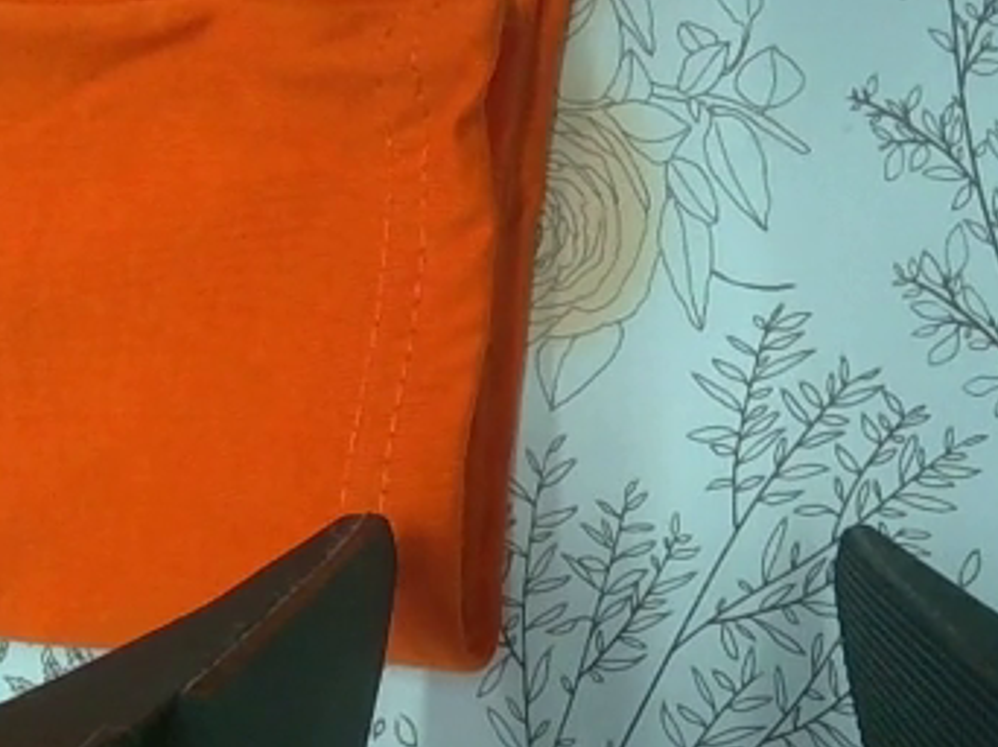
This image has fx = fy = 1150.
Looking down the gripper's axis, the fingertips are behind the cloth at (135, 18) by 7.0 centimeters.
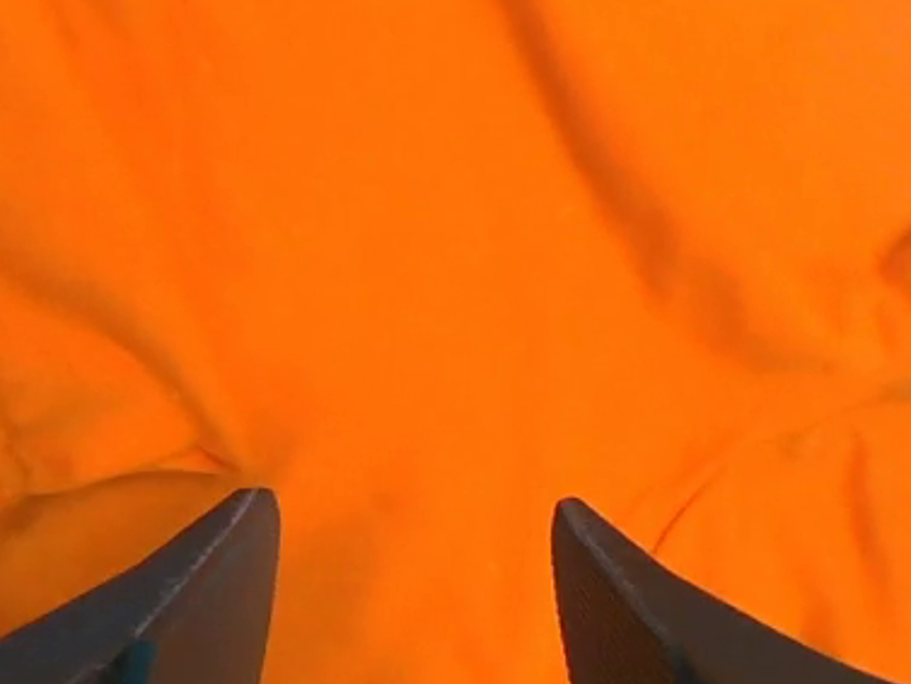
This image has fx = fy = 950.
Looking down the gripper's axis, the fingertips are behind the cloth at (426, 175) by 7.9 centimeters.
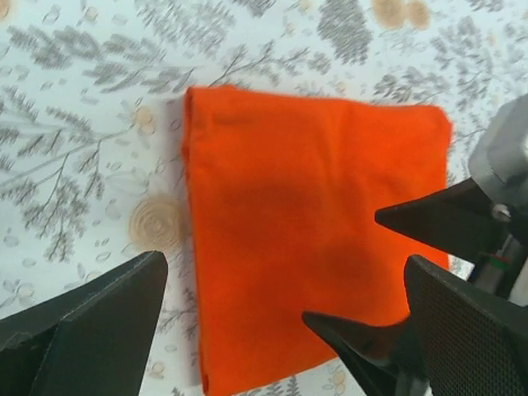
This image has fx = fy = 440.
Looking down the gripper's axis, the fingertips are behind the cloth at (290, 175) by 14.6 centimeters.
